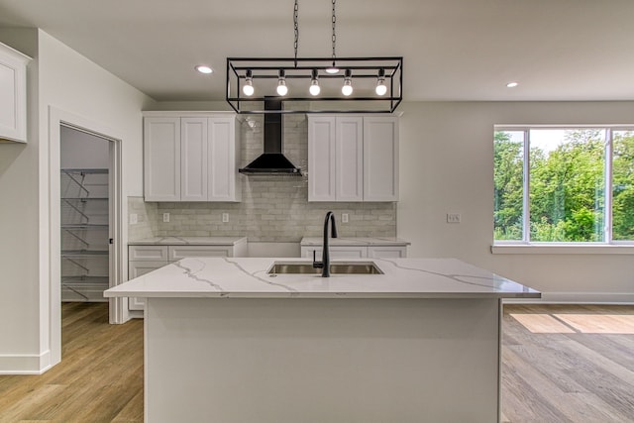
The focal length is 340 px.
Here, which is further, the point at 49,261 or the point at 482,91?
the point at 482,91

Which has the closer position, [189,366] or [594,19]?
[189,366]

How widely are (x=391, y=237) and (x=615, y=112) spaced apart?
327 cm

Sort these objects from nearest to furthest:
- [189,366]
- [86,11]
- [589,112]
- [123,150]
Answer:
1. [189,366]
2. [86,11]
3. [123,150]
4. [589,112]

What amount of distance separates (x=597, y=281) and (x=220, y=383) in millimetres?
4856

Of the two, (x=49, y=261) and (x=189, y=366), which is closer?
(x=189, y=366)

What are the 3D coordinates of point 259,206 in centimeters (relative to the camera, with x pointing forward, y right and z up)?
(436, -74, 6)

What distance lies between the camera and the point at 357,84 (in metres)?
3.73

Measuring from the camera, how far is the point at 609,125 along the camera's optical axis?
4359 millimetres

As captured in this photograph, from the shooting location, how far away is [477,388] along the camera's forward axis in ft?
5.90

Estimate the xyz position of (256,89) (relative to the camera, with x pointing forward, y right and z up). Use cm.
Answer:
(391, -70, 140)

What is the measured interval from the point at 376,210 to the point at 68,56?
345 cm

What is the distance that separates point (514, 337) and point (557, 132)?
2834 millimetres

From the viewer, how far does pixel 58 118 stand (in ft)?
9.00

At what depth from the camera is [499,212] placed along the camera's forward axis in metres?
4.51

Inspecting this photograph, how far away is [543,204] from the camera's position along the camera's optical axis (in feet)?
14.7

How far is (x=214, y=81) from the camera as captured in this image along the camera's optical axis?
3.66m

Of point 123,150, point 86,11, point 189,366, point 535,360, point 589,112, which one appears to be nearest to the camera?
point 189,366

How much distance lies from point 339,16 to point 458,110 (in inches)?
103

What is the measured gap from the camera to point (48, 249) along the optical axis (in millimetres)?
2637

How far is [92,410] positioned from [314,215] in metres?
2.87

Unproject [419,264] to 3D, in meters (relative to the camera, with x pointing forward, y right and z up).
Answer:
(2.34, 0.70, -0.37)

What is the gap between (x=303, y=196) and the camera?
14.3 ft
